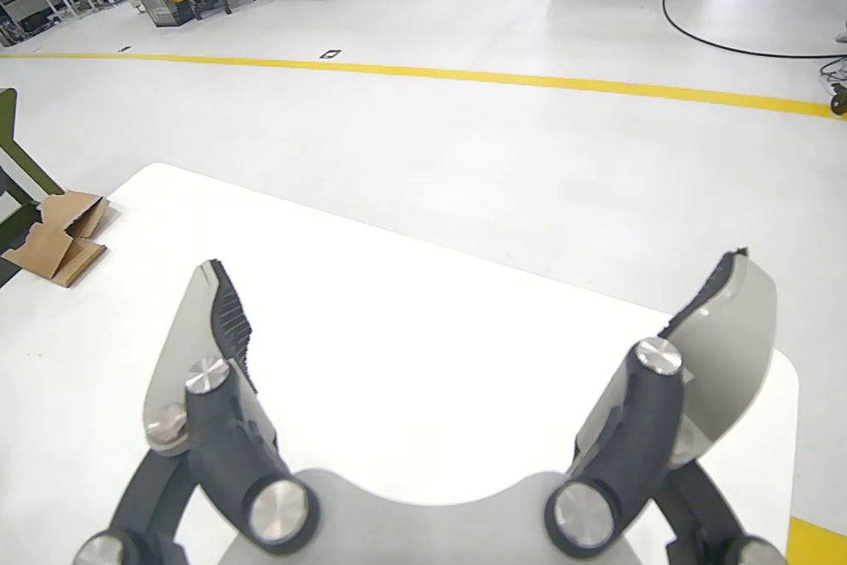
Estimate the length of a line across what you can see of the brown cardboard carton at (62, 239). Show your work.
Real size ~ 14.9 cm
Endpoints: (37, 274), (95, 195)
Apparent size = sqrt((95 - 37)**2 + (274 - 195)**2) = 98 px
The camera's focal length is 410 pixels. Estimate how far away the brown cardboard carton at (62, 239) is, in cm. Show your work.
Distance from the camera = focal length * real size / apparent size = 410 * 14.9 / 98 = 62.3 cm
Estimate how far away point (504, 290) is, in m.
0.43
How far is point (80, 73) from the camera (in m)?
2.30
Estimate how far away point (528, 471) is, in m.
0.31
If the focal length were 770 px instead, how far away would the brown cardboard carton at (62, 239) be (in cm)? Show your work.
Distance from the camera = focal length * real size / apparent size = 770 * 14.9 / 98 = 117.1 cm
